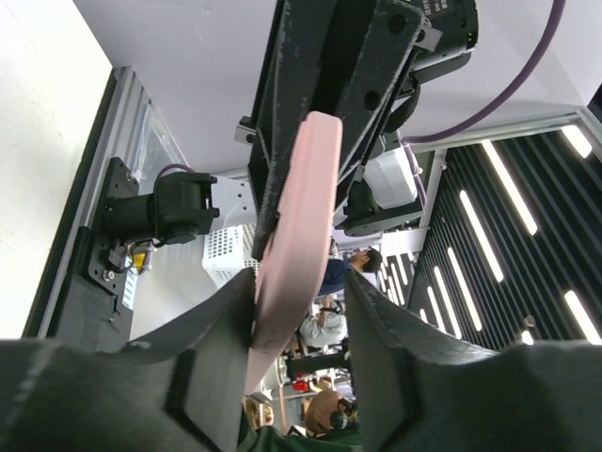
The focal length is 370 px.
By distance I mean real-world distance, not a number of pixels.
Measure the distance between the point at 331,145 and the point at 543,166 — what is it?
3628 mm

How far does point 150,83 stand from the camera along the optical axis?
0.685 meters

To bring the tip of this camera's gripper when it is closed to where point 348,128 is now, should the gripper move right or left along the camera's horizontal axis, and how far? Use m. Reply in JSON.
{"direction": "right", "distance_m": 0.022}

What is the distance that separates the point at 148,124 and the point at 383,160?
48.3cm

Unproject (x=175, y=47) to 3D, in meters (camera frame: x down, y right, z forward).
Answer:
(-0.318, -0.221, 0.633)

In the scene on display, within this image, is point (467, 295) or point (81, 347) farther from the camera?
point (467, 295)

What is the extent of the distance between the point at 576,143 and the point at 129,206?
131.13 inches

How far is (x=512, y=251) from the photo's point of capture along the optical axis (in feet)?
12.178

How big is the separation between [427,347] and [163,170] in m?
0.586

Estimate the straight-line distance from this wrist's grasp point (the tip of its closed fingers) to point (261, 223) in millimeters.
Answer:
27

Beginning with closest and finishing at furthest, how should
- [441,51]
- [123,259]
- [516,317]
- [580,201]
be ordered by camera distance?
[441,51] < [123,259] < [580,201] < [516,317]

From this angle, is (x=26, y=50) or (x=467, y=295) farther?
(x=467, y=295)

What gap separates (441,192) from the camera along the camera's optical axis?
498.8 centimetres

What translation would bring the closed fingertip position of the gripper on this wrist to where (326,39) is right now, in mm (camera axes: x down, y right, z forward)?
(-104, 12, 16)

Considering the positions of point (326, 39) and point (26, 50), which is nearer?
point (326, 39)

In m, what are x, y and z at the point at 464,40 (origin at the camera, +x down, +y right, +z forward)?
(-0.122, 0.102, 0.233)

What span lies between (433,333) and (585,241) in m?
3.436

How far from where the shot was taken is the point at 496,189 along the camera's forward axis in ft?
12.717

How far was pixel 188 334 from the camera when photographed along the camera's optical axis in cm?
8.2

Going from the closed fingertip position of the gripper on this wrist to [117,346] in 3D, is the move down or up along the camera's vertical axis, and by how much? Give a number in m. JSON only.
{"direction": "down", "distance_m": 0.129}

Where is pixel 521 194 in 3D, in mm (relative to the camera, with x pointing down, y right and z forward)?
(-353, 2057, 3450)

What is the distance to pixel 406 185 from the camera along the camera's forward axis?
0.477 metres

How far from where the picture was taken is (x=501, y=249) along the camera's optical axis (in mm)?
3896

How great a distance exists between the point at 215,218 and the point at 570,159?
327.6 cm

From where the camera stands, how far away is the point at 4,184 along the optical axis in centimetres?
34.4

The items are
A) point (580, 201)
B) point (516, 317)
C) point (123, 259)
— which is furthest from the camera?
point (516, 317)

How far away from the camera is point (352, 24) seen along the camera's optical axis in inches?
6.44
